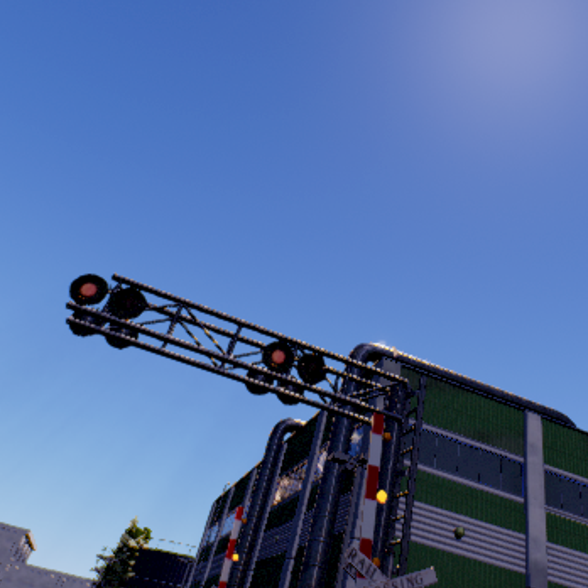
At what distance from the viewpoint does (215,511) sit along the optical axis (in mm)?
58827

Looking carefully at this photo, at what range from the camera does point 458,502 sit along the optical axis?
24188 millimetres

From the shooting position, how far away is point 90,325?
1284 centimetres

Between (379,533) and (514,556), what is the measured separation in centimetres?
1534

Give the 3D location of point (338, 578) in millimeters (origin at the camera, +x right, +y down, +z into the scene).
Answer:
(1847, 9831, 20734)

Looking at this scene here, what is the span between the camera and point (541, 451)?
85.9ft

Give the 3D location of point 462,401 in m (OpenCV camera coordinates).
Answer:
(8.35, 5.21, 26.41)

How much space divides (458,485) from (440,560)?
3008 millimetres

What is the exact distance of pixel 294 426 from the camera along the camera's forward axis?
38.7 m

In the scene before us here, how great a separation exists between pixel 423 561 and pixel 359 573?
13998 millimetres

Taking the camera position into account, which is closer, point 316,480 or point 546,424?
point 546,424

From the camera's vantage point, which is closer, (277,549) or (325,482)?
(325,482)

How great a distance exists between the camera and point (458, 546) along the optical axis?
23.4m

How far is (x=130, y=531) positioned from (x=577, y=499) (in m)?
61.1

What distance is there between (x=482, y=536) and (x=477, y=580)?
161 centimetres

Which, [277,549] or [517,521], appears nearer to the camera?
[517,521]

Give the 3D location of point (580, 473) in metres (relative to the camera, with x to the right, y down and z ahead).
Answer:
(14.32, 8.93, 26.53)

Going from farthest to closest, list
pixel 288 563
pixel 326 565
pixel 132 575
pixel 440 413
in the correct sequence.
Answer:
pixel 132 575
pixel 288 563
pixel 440 413
pixel 326 565

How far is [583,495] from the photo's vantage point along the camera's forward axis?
26206 mm

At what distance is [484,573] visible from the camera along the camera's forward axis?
23203 mm

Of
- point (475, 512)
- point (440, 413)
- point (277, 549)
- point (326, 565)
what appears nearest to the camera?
point (326, 565)

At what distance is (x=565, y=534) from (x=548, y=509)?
47.5 inches

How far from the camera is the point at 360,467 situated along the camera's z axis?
22611 millimetres
